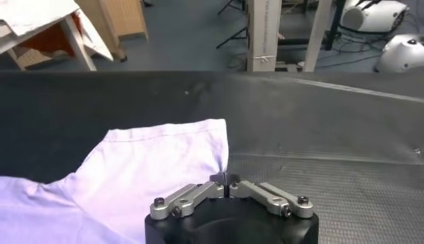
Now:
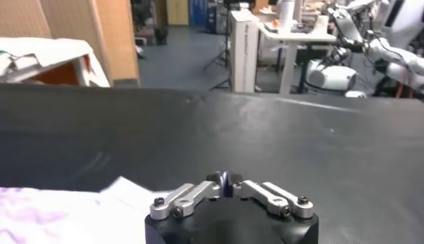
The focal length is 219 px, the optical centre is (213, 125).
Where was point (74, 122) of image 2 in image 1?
[26, 139]
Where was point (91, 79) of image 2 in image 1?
[85, 44]
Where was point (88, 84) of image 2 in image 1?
[83, 50]
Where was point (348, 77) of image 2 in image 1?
[394, 15]
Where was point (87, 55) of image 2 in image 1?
[74, 13]
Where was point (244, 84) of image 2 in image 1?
[266, 38]
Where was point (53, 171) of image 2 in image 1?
out of view
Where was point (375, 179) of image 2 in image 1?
out of view
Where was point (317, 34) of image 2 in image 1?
out of view
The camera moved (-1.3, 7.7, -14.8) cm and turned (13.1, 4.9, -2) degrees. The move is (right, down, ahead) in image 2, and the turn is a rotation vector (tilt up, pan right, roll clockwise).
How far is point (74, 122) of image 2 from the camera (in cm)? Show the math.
Match in image 1: (26, 139)
Lens distortion: small
With the camera's turn undone = (26, 139) rotated by (-13.1, -4.9, 2) degrees = (-19, 187)
Shift in x = -19 − 74 = -93 px
Pixels from centre = -19 − 213 = -232 px
Depth = (focal length × move right − pixels from centre × move ahead) / shift = (219 × (-1.3) − (-232) × (-14.8)) / (-93) = (-284.7 − 3433.6) / (-93) = -3718.3 / (-93) = 40.0 cm
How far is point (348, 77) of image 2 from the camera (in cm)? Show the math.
Match in image 1: (394, 15)
Lens distortion: small
With the camera's turn undone = (394, 15) rotated by (-13.1, -4.9, 2) degrees = (355, 82)
Shift in x = 355 − 348 = 7 px, too small to triangulate
Estimated depth ≈ 240.8 cm
